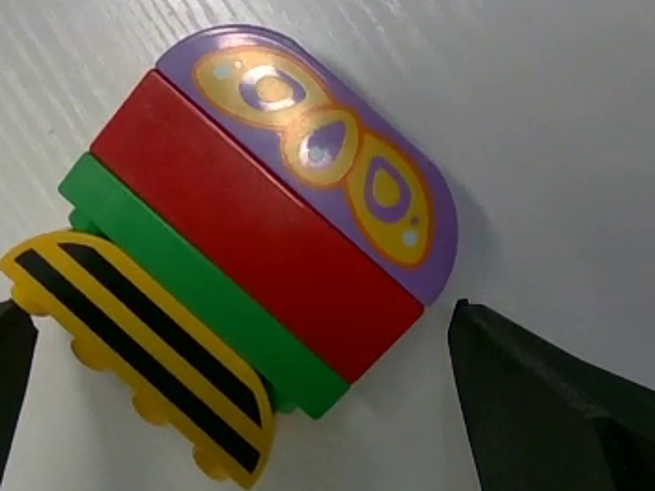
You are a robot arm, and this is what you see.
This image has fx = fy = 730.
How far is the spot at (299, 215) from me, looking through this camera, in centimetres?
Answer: About 12 cm
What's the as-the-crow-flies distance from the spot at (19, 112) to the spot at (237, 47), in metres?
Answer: About 0.06 m
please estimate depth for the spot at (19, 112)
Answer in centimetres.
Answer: About 16 cm
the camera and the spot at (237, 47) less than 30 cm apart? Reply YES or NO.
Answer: YES
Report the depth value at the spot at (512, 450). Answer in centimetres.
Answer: About 12 cm
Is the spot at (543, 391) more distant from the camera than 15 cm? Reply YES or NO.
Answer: NO
